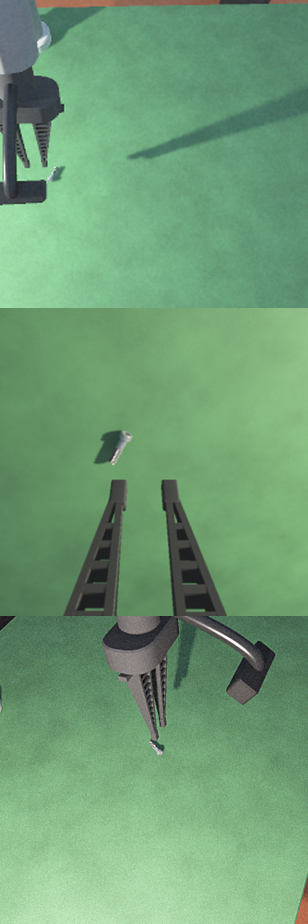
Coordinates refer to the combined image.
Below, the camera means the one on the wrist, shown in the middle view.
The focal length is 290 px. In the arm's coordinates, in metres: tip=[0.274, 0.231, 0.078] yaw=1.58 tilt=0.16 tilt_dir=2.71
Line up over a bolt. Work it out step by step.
Bolt: pixel (120, 446)
Where the gripper would land: (137, 427)
Gap right in the image ≈ -0.014 m
Gap up in the image ≈ -0.012 m
Image right, in the arm's axes = (cos(yaw), sin(yaw)) = (cos(1.58), sin(1.58)) = (-0.009, 1.000)
Image up, in the arm's axes = (-sin(yaw), cos(yaw)) = (-1.000, -0.009)
Move = gap right × image right + gap up × image up = -0.014 × (-0.009, 1.000) + (-0.012) × (-1.000, -0.009) = (0.012, -0.014) m
Target = tip + move = (0.274, 0.231) + (0.012, -0.014) = (0.286, 0.217) m
Length of the move = √(0.012² + (-0.014)²) = 0.018 m
Already lined up (within 0.02 m)? 0.018 < 0.02, so yes
